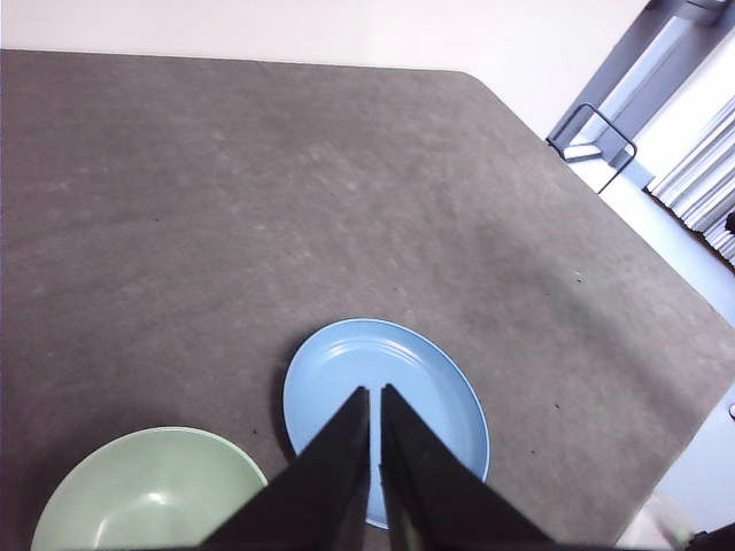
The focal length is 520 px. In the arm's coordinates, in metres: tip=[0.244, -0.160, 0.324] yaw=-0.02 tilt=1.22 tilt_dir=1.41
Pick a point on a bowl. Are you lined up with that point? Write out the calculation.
Bowl: pixel (144, 495)
Spot straight below the gripper: below the image
Gap right in the image ≈ -0.061 m
Gap up in the image ≈ 0.098 m
Image right, in the arm's axes = (cos(yaw), sin(yaw)) = (cos(-0.02), sin(-0.02)) = (1.000, -0.020)
Image up, in the arm's axes = (-sin(yaw), cos(yaw)) = (0.020, 1.000)
Move = gap right × image right + gap up × image up = -0.061 × (1.000, -0.020) + 0.098 × (0.020, 1.000) = (-0.059, 0.099) m
New position = tip + move = (0.244, -0.160) + (-0.059, 0.099) = (0.185, -0.061) m
Distance to move = √((-0.059)² + 0.099²) = 0.115 m
Lined up (within 0.02 m)? 0.115 ≥ 0.02, so no
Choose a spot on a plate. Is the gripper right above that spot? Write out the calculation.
Plate: pixel (408, 380)
Spot straight below the gripper: below the image
Gap right in the image ≈ 0.143 m
Gap up in the image ≈ 0.245 m
Image right, in the arm's axes = (cos(yaw), sin(yaw)) = (cos(-0.02), sin(-0.02)) = (1.000, -0.020)
Image up, in the arm's axes = (-sin(yaw), cos(yaw)) = (0.020, 1.000)
Move = gap right × image right + gap up × image up = 0.143 × (1.000, -0.020) + 0.245 × (0.020, 1.000) = (0.148, 0.242) m
New position = tip + move = (0.244, -0.160) + (0.148, 0.242) = (0.392, 0.082) m
Distance to move = √(0.148² + 0.242²) = 0.284 m
Lined up (within 0.02 m)? 0.284 ≥ 0.02, so no
